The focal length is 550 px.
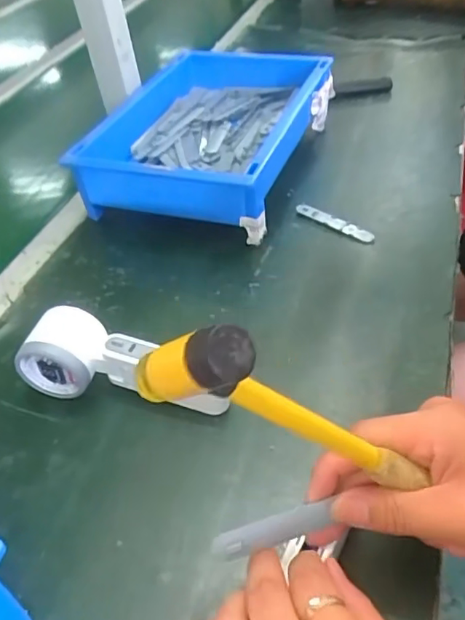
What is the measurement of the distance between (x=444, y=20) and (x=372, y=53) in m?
0.194

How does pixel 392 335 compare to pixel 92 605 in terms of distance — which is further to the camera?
pixel 392 335

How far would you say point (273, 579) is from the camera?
0.834ft

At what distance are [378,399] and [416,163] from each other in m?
0.372

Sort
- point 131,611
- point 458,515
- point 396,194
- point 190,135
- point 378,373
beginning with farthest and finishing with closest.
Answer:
1. point 190,135
2. point 396,194
3. point 378,373
4. point 131,611
5. point 458,515

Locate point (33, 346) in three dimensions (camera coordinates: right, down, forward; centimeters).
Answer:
(-15.0, 2.7, 41.8)

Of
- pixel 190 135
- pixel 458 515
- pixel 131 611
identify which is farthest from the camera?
pixel 190 135

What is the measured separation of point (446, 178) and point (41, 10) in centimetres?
175.1

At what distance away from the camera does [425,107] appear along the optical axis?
0.781 metres

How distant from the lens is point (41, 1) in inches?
71.61

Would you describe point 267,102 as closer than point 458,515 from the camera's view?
No

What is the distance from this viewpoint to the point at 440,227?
1.865ft

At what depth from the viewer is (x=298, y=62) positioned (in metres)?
0.734

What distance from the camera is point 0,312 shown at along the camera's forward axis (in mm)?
534

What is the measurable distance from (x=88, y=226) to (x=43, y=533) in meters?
0.353

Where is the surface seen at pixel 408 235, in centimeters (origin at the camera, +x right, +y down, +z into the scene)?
(17.9, -7.6, 55.7)

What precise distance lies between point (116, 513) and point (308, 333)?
21.1 cm

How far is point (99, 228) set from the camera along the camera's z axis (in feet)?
2.044

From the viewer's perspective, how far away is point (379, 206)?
0.601 meters

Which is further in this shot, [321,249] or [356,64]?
[356,64]

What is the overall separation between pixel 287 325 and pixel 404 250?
15.4 cm

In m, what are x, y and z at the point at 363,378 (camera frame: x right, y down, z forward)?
(0.103, 0.053, 0.431)

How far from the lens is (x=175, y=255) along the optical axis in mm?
578
